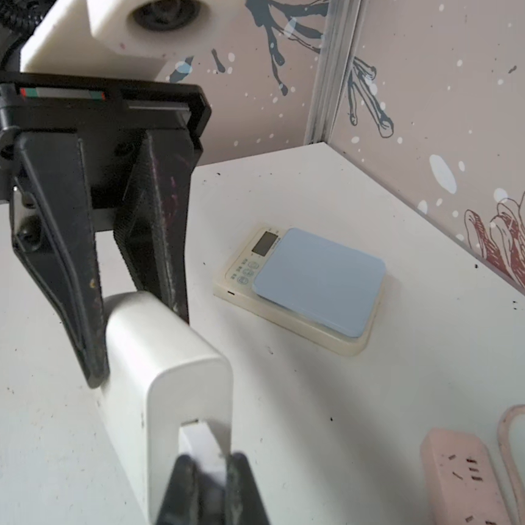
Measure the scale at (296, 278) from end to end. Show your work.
Physical size ≈ 17.2 cm
Opposite edges: (232, 257), (375, 312)
Size in the image = √((375 − 232)² + (312 − 257)²) = 153 px
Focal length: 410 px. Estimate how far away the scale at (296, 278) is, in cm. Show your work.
Depth = focal length × physical size ÷ size in the image = 410 × 17.2 ÷ 153 = 46.1 cm
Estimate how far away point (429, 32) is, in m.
0.615
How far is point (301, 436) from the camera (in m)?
0.366
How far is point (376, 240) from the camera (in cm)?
57.9
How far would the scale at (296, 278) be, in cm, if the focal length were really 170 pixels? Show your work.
Depth = focal length × physical size ÷ size in the image = 170 × 17.2 ÷ 153 = 19.1 cm
